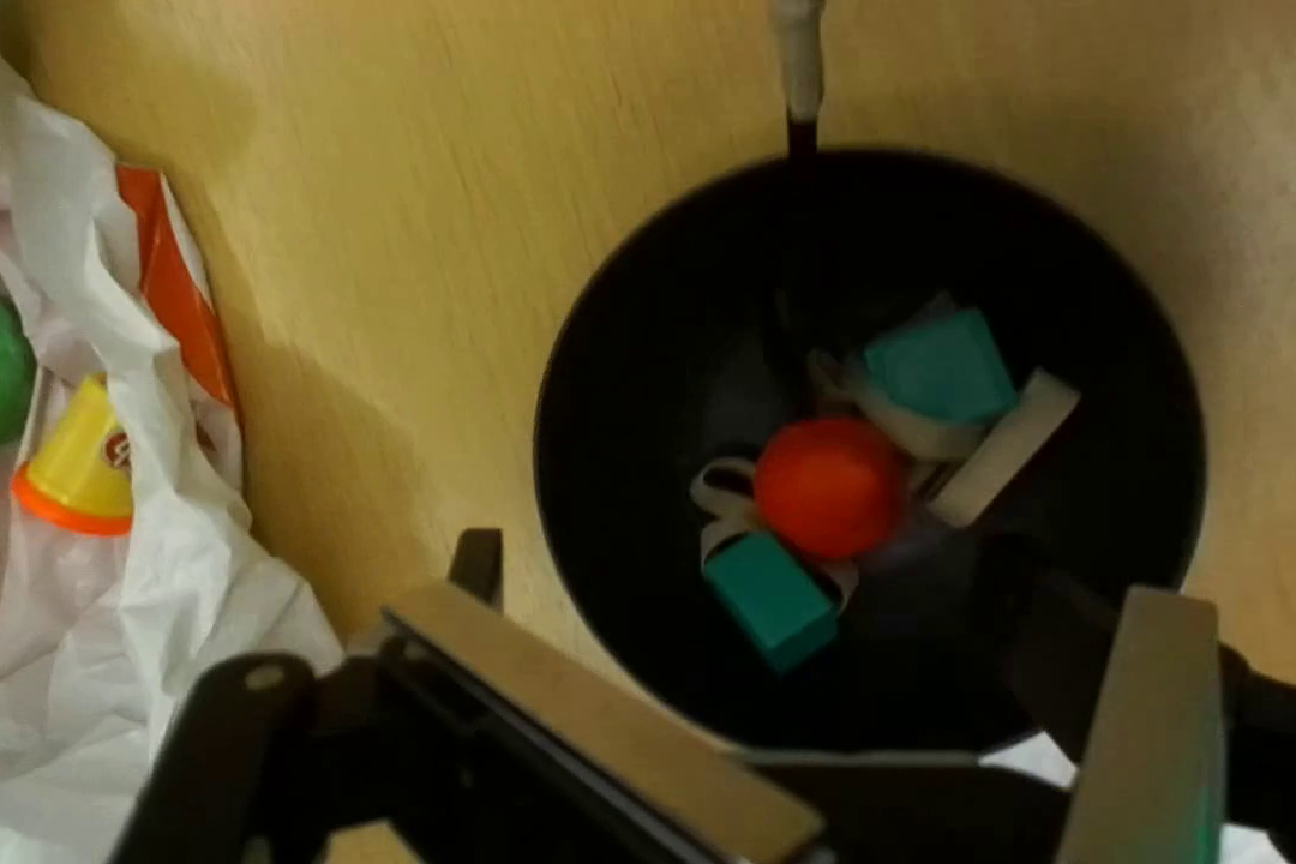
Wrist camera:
<question>Which is the more faraway one, the yellow tub seen at <84, 462> or the red-orange ball seen at <829, 486>?</question>
<answer>the yellow tub</answer>
<question>Measure the width of the red-orange ball seen at <829, 486> from the image. In inches, please.</question>
<answer>1.8in</answer>
